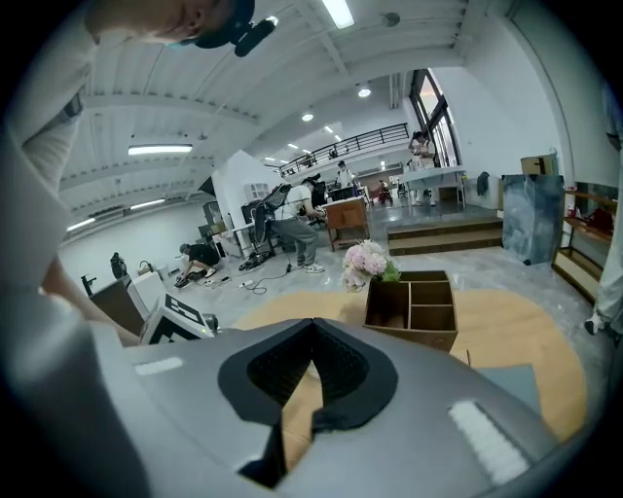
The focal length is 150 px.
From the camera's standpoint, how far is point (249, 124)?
2.057m

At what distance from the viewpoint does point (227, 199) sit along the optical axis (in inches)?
133.77

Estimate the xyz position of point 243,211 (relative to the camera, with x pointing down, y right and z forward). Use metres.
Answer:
(-0.910, -1.789, 3.516)

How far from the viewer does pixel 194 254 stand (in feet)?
8.962

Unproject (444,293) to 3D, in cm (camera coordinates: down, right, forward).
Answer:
(10.4, 29.3, 25.6)

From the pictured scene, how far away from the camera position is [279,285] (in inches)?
65.91

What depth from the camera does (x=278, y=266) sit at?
2.294 metres

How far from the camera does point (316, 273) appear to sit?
5.652 feet

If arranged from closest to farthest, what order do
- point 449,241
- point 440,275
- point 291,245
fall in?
point 440,275, point 449,241, point 291,245

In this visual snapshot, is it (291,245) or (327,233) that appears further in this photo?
(291,245)

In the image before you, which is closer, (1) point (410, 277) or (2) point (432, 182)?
(1) point (410, 277)

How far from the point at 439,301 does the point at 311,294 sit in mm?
417

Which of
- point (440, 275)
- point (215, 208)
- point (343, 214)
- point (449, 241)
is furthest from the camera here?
point (215, 208)

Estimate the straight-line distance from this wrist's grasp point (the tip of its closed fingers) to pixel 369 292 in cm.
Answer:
26.3

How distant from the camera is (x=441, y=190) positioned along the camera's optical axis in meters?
2.364

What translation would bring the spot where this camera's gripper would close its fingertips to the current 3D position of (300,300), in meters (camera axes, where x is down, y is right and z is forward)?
(0.150, -0.043, 0.433)

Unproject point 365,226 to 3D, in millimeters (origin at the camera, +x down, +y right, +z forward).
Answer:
(-293, 734, 1996)

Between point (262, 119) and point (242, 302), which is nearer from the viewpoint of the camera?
point (242, 302)

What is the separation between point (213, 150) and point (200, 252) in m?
2.403

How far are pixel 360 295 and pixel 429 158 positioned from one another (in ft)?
10.700

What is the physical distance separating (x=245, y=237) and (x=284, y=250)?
4.027 ft

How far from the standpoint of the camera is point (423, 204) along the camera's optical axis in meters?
2.691

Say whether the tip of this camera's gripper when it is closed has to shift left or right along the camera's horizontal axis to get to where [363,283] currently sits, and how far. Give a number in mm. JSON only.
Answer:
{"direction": "right", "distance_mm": 123}

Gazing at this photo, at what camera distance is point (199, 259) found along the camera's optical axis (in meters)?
2.796

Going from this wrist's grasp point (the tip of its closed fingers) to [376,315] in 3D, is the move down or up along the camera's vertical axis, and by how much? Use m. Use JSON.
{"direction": "down", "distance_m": 0.136}

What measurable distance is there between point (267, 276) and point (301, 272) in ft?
1.741

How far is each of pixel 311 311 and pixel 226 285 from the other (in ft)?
6.985
